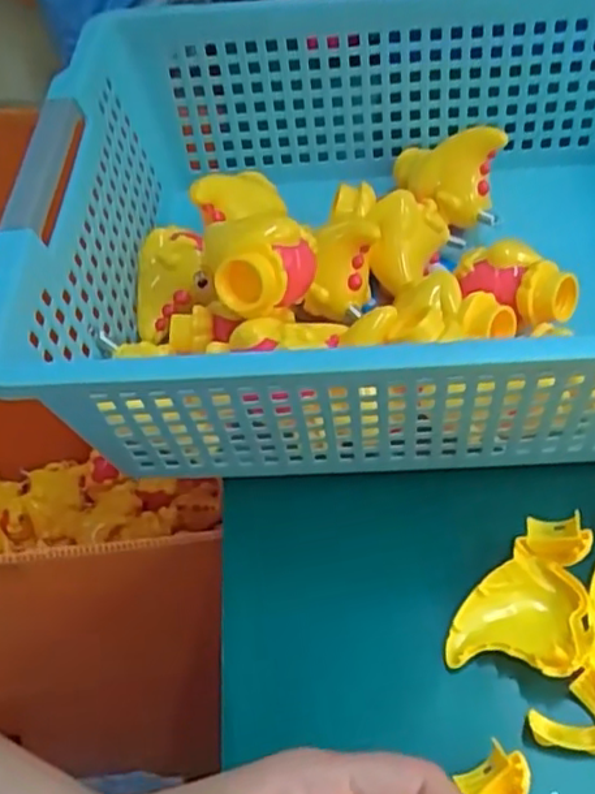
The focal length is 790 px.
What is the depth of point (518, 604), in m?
0.319
